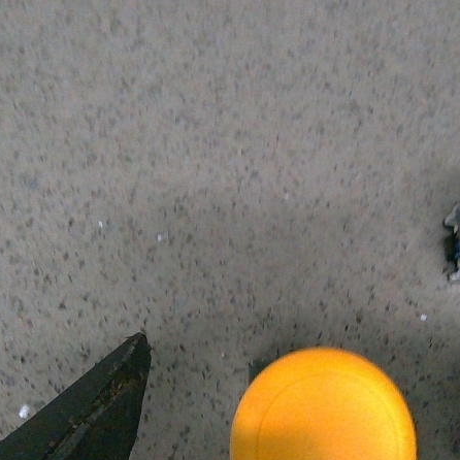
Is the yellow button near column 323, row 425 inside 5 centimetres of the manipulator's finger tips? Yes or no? Yes
